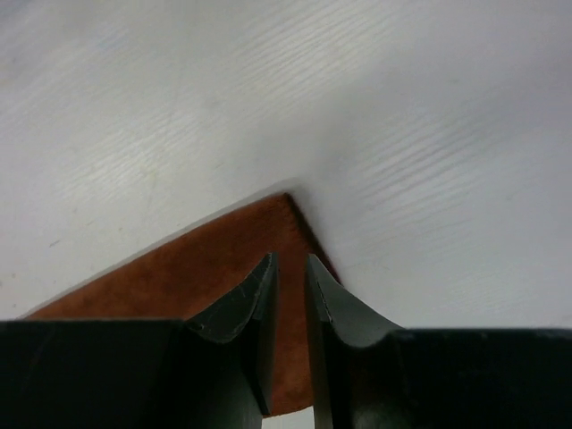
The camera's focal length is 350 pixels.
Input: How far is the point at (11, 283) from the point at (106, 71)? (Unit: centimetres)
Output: 17.7cm
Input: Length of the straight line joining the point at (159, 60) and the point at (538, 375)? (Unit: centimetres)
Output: 20.8cm
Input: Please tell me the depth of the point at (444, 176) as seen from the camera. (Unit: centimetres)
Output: 19.2cm
